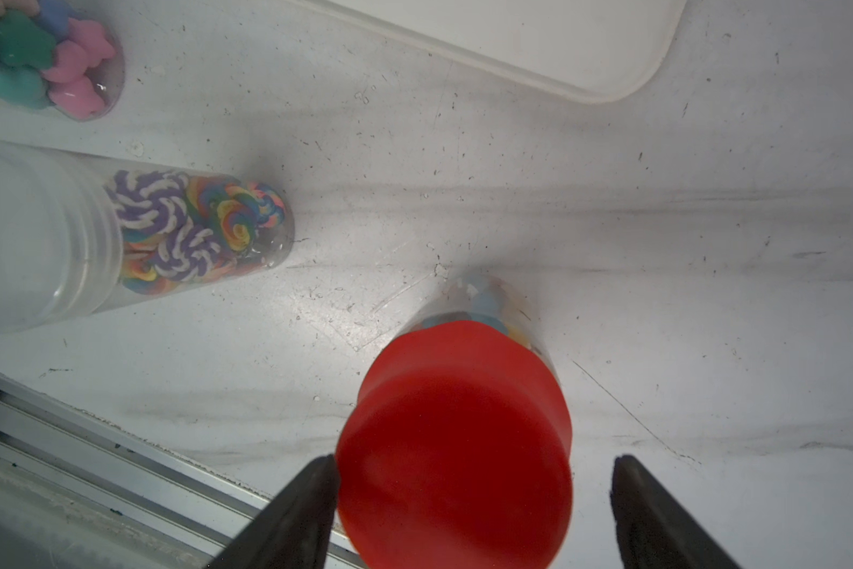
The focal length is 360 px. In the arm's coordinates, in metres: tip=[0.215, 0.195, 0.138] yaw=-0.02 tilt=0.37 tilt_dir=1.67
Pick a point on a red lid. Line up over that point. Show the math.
Red lid: at (455, 450)
Where the gripper would land: (476, 475)
Error right in the image ≈ -0.004 m
Error up in the image ≈ 0.014 m
Image right, in the arm's axes = (cos(yaw), sin(yaw)) = (cos(-0.02), sin(-0.02)) = (1.000, -0.020)
Image up, in the arm's axes = (-sin(yaw), cos(yaw)) = (0.020, 1.000)
Move = error right * image right + error up * image up = -0.004 * (1.000, -0.020) + 0.014 * (0.020, 1.000) = (-0.004, 0.014) m
Target = tip + move = (0.215, 0.195) + (-0.004, 0.014) = (0.211, 0.209) m
Distance to move = sqrt((-0.004)^2 + 0.014^2) = 0.015 m
Lined up before moving (within 0.02 m)? 0.015 < 0.02, so yes
